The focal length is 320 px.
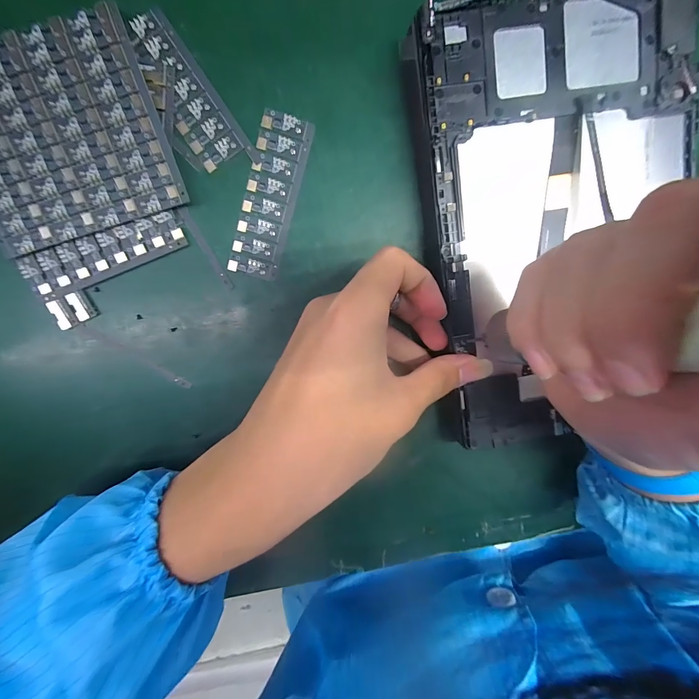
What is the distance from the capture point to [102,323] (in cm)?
20.2

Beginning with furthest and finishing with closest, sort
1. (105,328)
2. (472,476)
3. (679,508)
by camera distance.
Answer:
(472,476), (105,328), (679,508)

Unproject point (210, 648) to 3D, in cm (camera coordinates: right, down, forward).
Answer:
(-45.7, 98.4, 105.3)

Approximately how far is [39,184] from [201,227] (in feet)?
0.289

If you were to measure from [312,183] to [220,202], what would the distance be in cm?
5.8

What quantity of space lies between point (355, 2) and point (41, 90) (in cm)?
18.6

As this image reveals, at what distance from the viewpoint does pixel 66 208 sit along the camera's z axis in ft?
0.601

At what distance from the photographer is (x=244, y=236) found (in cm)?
19.8

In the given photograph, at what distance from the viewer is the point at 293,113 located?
19.0cm

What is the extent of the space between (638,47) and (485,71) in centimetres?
8.8

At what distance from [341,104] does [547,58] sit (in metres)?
0.114

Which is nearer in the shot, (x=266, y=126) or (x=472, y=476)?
(x=266, y=126)

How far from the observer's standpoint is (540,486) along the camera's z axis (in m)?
0.237

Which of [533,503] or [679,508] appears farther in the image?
[533,503]

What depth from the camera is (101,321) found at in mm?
201

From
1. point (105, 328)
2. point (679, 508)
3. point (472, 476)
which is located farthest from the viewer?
point (472, 476)

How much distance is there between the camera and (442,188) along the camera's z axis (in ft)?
0.585

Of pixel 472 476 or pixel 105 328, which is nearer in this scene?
pixel 105 328

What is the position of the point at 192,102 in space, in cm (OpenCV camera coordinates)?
(-9.1, -14.3, 18.5)

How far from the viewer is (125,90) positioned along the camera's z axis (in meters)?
0.177

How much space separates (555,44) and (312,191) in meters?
0.152

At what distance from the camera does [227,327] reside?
8.12 inches

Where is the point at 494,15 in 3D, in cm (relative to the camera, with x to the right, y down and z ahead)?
(7.6, -17.4, 16.7)
